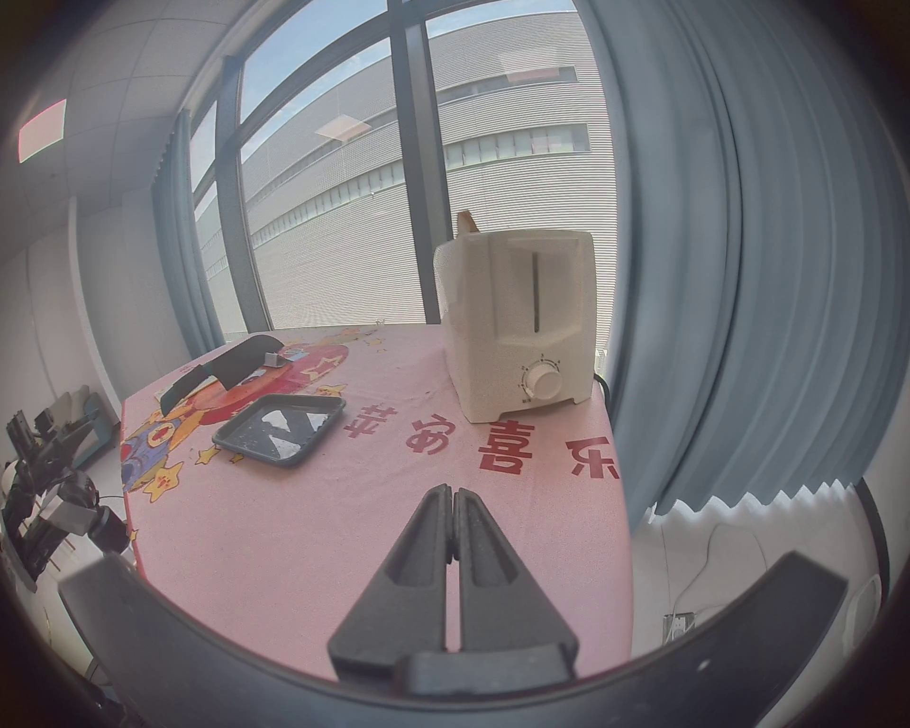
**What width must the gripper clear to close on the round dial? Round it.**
3 cm

